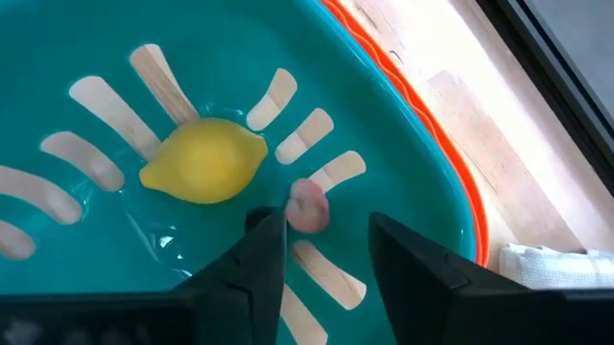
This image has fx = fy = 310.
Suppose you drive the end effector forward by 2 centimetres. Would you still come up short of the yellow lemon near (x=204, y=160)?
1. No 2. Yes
2.

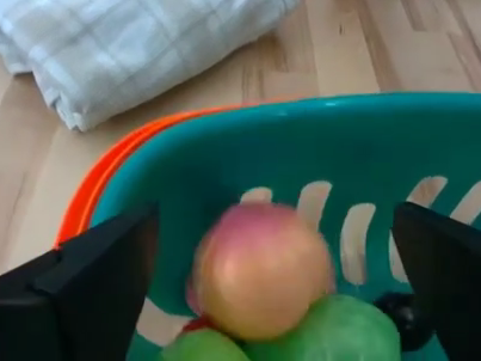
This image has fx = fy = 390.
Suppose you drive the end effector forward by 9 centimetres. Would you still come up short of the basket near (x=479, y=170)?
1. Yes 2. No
2.

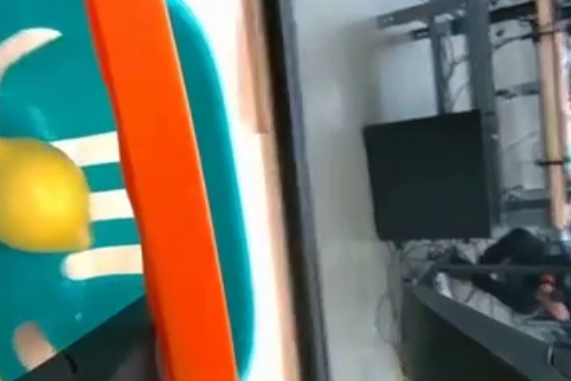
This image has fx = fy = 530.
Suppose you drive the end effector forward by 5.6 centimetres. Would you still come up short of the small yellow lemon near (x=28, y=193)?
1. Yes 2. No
1.

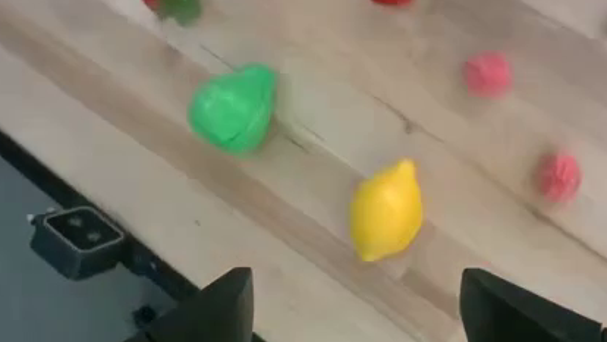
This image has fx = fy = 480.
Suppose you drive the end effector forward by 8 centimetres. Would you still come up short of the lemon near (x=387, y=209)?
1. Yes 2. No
1.

